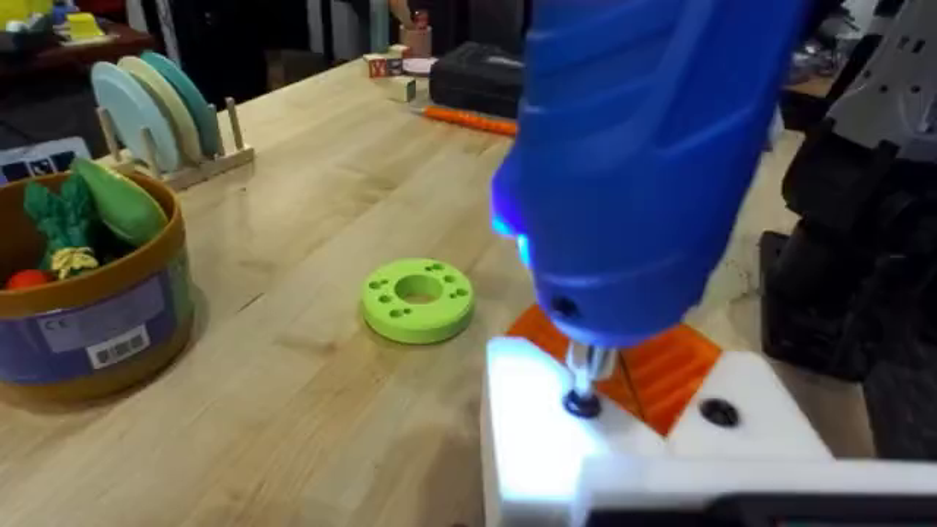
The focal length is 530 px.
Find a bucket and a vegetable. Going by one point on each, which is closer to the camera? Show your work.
Bucket: pixel (95, 293), depth ≈ 29.1 cm
Vegetable: pixel (119, 198), depth ≈ 34.3 cm
Depths: 29.1 < 34.3
Closer: bucket
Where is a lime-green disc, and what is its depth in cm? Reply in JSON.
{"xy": [417, 299], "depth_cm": 43.4}
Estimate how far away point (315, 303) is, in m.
0.428
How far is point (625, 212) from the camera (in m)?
0.114
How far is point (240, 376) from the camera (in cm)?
36.1
